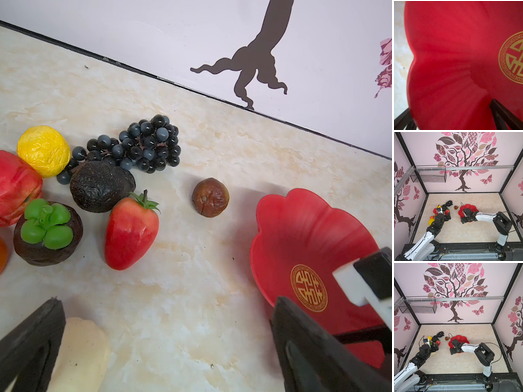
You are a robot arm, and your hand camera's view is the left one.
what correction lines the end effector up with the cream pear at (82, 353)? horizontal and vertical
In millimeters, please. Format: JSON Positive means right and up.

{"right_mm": -61, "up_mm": -88}

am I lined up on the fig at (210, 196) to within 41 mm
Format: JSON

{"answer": false}

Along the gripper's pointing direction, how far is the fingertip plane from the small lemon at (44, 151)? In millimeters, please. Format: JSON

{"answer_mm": 173}

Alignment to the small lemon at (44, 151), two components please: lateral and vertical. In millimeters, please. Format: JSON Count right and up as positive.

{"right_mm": -135, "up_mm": 12}

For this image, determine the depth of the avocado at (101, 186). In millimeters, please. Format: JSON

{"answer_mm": 241}

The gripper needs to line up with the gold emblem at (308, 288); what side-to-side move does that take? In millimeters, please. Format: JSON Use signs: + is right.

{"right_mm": 203}

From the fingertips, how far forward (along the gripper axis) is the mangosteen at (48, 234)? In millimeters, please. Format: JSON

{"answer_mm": 95}

